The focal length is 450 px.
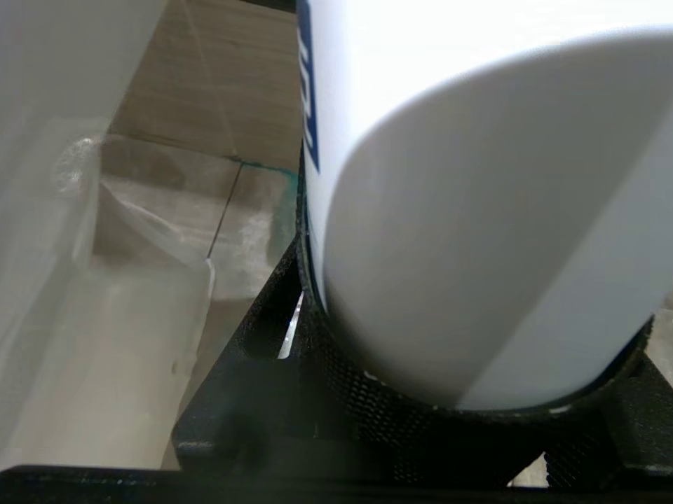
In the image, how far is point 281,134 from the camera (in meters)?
0.545

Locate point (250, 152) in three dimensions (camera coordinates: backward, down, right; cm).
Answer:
(-60.5, -13.1, -11.2)

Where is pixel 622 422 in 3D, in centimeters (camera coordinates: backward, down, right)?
(-6.8, 2.8, 4.7)

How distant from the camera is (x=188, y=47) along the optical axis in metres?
0.445

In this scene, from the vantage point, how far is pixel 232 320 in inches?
22.25

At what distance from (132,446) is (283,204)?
0.334m

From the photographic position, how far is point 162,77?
49.8 centimetres

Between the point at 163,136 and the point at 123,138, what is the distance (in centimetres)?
7.1

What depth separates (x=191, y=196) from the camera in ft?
2.065

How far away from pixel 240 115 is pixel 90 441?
0.353m

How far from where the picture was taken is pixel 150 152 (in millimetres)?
648

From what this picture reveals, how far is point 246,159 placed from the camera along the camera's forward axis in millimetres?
624

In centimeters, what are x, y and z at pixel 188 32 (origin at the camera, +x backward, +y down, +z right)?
(-42.6, -20.2, -13.5)

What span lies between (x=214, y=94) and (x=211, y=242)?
192 millimetres

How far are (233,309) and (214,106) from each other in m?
0.241

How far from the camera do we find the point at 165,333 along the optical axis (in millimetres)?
457

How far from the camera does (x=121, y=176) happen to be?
0.636m
